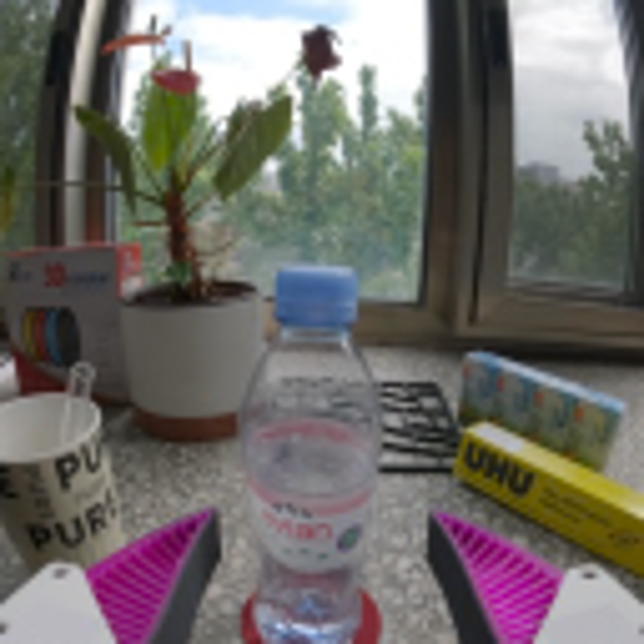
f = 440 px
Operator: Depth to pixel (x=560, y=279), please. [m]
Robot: 0.802 m.
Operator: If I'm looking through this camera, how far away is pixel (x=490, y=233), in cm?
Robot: 70.0 cm.
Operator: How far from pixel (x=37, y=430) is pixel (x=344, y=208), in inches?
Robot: 26.5 in.
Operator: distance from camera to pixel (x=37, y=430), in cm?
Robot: 24.3 cm.
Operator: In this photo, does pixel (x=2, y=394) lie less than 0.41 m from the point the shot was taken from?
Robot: No.
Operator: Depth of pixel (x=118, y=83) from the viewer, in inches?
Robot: 28.9 in.
